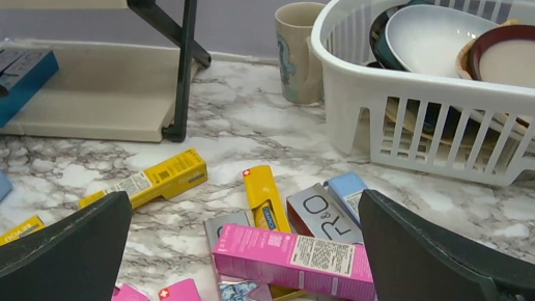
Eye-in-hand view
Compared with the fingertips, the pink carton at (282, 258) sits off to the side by 1.1 inches to the right.
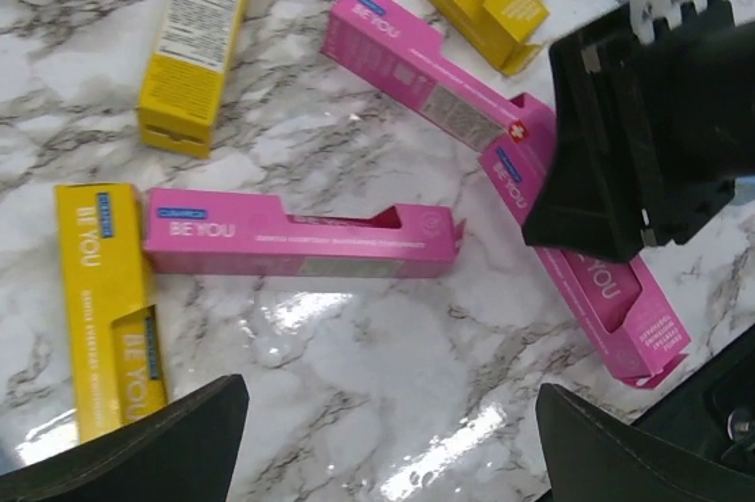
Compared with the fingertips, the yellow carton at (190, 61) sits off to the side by 4.2 inches to the left.
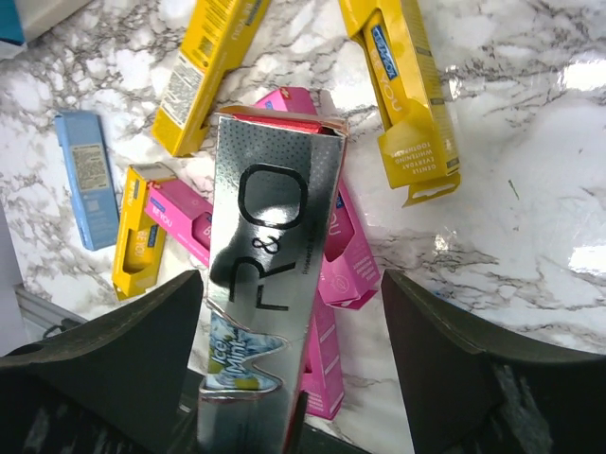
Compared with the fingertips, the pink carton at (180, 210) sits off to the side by 4.3 inches to the left.
